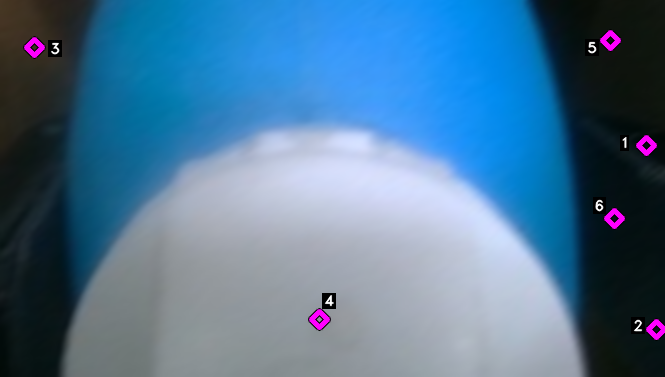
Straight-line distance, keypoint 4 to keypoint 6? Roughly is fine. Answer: 2 inches.
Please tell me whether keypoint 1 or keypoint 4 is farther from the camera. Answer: Keypoint 1.
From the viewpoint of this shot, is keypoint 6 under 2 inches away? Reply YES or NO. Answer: NO.
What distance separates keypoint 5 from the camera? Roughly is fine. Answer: 4 inches.
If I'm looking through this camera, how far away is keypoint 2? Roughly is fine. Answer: 3 inches.
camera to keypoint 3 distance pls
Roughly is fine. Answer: 4 inches.
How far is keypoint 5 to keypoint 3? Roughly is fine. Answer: 3 inches.
